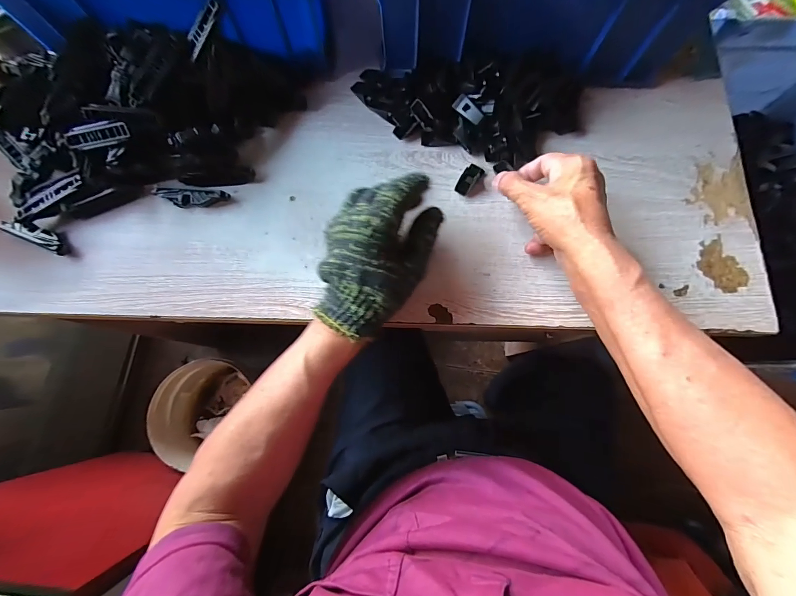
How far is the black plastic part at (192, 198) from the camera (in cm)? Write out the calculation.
Endpoints: (153, 194), (230, 194)
Actual size ~ 8.5 cm
Size in pixels = 230 - 153 = 77 px
Focal length ~ 350 px
Depth = focal length * actual size / size in pixels = 350 * 8.5 / 77 = 38.6 cm
